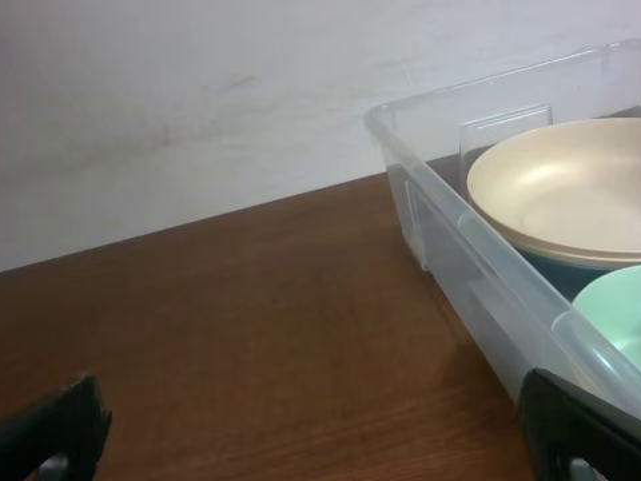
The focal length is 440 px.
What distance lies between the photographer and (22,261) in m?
0.645

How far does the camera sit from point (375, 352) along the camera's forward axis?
336 mm

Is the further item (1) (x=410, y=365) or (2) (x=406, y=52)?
(2) (x=406, y=52)

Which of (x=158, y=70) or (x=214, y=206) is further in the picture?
(x=214, y=206)

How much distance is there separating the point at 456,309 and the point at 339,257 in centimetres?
14.7

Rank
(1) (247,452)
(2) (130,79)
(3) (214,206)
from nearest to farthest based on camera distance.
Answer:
(1) (247,452) < (2) (130,79) < (3) (214,206)

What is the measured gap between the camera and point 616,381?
128 millimetres

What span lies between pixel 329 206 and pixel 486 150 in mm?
218

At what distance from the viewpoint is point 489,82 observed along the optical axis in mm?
395

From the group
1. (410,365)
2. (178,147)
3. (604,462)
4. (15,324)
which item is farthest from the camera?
(178,147)

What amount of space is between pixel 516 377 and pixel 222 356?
0.232 meters

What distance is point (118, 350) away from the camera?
0.414 metres

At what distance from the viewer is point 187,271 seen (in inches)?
20.25

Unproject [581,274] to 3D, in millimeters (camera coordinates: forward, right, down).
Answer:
(290, 175, 23)

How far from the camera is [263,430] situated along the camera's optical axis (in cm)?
29.8

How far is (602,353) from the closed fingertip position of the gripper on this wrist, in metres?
0.098

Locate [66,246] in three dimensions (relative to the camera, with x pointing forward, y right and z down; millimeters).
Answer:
(642, -381, 9)

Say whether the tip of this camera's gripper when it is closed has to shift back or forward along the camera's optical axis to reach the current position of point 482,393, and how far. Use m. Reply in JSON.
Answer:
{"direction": "forward", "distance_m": 0.189}

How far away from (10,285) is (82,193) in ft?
0.537

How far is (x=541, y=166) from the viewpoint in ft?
1.345

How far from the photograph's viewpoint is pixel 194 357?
1.248 ft

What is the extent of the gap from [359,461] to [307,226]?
31.9 cm

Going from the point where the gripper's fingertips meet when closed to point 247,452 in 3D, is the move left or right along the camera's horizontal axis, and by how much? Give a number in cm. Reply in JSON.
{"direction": "left", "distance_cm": 4.7}

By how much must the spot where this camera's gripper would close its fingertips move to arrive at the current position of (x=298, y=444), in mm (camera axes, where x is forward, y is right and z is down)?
(188, -13, 100)

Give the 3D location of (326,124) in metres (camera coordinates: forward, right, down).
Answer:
(0.595, 0.008, -0.158)

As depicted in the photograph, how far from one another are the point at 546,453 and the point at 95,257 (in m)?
0.641
